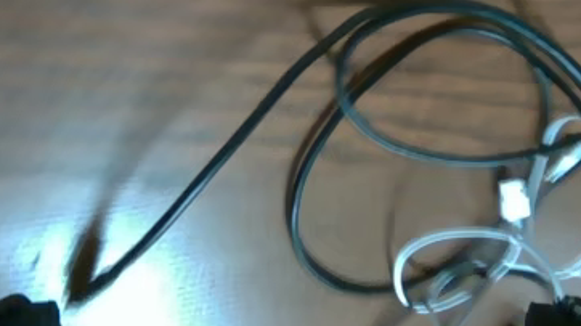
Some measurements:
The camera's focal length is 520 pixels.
Out of the surface at (517, 10) and the surface at (100, 98), the one further from the camera is the surface at (517, 10).
The camera is separated from the surface at (479, 240) by 12.5 inches.
From where the picture was taken, the surface at (137, 177) is about 8.4 inches away.
The surface at (379, 182) has a depth from the camera of 10.5 inches.
From the surface at (137, 177) to the surface at (379, 182) it is 4.8 inches.
The camera sees the surface at (527, 215) at a depth of 12.7 inches.
Measured from the camera, the surface at (498, 151) is 11.7 inches away.
